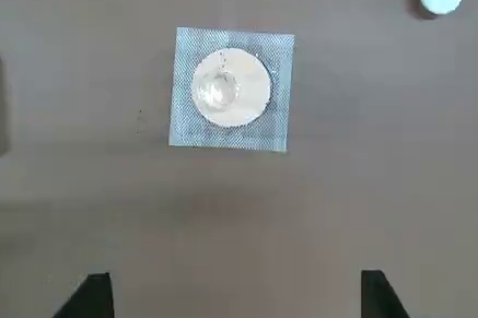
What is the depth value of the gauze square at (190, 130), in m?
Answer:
0.456 m.
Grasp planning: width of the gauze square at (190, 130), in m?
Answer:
0.125 m.
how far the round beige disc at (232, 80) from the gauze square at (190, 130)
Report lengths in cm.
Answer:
7.1 cm.
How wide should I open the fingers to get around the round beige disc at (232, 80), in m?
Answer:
0.082 m.
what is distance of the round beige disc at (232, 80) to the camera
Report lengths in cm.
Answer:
44.2 cm.
